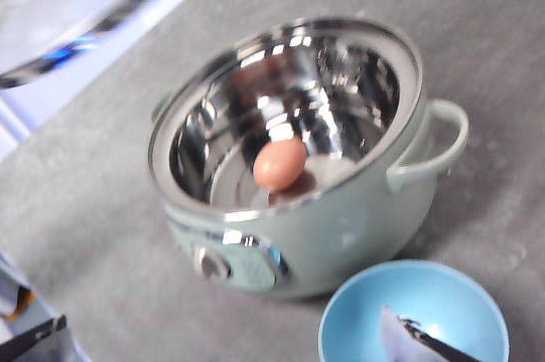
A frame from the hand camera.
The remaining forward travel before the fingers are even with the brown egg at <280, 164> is 30.0 centimetres.
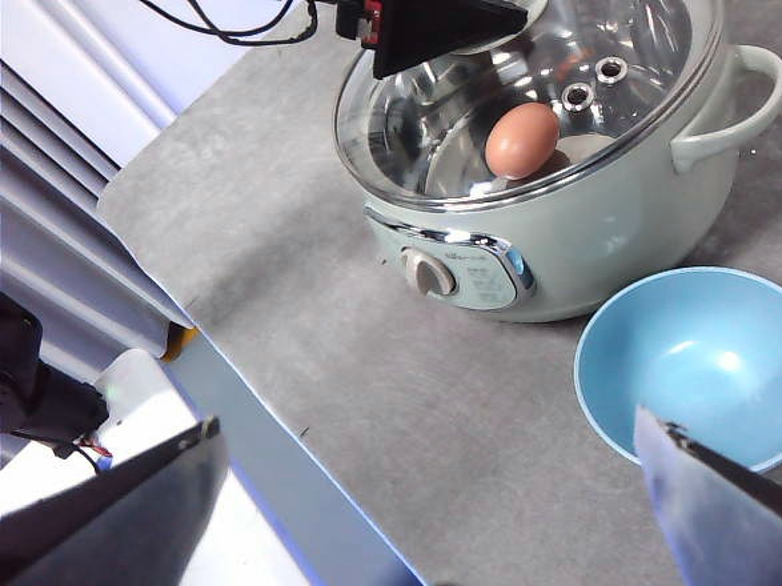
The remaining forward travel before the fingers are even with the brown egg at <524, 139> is 30.1 centimetres.
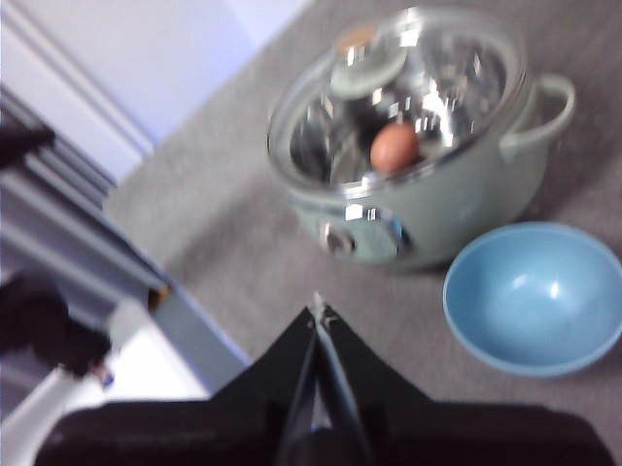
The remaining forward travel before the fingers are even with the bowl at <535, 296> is 19.6 centimetres.
